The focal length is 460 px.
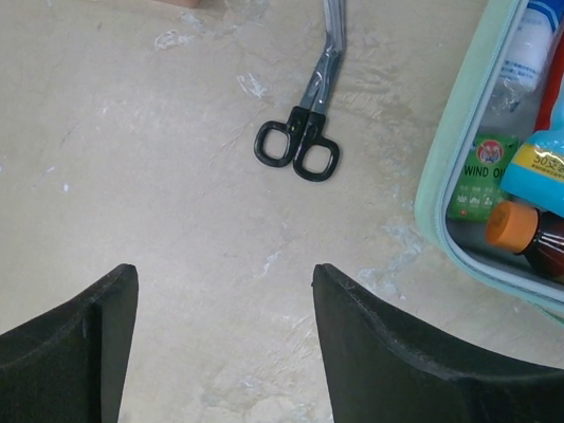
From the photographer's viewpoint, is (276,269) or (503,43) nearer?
(503,43)

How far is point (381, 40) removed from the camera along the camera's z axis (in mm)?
333

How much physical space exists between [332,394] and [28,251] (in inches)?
14.18

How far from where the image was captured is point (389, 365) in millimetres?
81

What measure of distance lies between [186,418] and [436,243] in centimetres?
24.6

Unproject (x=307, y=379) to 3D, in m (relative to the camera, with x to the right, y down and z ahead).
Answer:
(0.019, 0.131, 0.359)

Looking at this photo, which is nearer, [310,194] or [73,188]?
[310,194]

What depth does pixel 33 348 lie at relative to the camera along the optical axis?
7.5 cm

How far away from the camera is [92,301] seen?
101 mm

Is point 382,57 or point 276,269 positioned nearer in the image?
point 382,57

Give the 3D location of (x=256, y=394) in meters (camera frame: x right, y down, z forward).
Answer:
(-0.021, 0.149, 0.367)

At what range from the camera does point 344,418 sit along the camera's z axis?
11.2cm

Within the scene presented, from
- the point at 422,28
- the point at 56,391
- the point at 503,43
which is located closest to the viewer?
the point at 56,391

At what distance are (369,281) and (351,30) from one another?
7.14 inches

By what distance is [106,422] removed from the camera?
0.105 metres

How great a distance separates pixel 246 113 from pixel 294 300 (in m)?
0.148

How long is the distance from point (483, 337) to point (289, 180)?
0.177 meters

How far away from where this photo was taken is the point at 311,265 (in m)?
0.352

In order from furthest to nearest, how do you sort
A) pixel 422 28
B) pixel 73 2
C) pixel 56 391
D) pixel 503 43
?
1. pixel 73 2
2. pixel 422 28
3. pixel 503 43
4. pixel 56 391

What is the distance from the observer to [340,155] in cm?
34.3

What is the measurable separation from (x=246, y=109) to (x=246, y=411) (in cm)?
24.2

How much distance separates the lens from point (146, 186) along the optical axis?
36.8 cm

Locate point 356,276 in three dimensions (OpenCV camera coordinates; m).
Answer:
(0.054, 0.049, 0.348)
